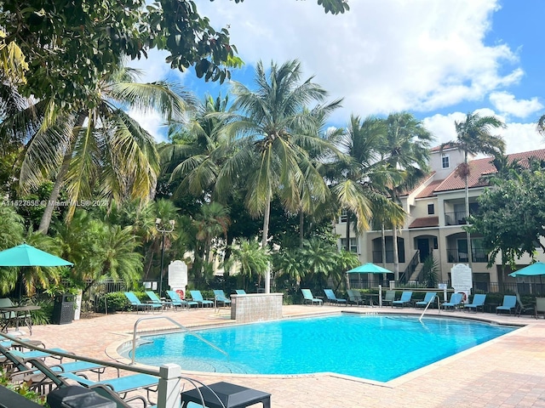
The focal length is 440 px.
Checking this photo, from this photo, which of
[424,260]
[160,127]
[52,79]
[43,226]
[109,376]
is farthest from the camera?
[424,260]

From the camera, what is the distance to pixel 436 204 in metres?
36.8

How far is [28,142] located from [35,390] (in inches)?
453

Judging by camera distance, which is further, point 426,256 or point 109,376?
point 426,256

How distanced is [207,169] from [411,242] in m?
19.1

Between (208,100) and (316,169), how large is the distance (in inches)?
405

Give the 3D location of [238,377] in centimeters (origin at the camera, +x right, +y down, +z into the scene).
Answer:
(-60, 310, 777)

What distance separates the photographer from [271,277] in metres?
27.3

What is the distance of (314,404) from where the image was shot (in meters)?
6.20

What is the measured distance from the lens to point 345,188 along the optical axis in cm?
2538

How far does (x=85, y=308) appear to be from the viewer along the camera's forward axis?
58.4 ft

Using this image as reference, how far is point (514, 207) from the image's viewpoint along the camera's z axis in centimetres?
2011

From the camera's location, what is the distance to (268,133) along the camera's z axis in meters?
24.3

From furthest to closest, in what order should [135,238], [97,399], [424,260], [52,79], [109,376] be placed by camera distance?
[424,260]
[135,238]
[109,376]
[52,79]
[97,399]

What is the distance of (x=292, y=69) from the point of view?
79.1 ft

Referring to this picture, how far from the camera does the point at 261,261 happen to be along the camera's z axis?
77.1 ft

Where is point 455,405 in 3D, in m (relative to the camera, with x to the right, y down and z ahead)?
(2.56, 2.83, 6.13)

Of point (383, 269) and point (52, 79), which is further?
point (383, 269)

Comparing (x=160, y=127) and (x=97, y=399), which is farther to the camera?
(x=160, y=127)

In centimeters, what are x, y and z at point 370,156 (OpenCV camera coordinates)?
(645, -310, 2864)

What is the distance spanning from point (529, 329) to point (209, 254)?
1907 cm

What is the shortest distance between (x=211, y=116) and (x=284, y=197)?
21.0 ft

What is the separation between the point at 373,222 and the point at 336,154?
6.63m
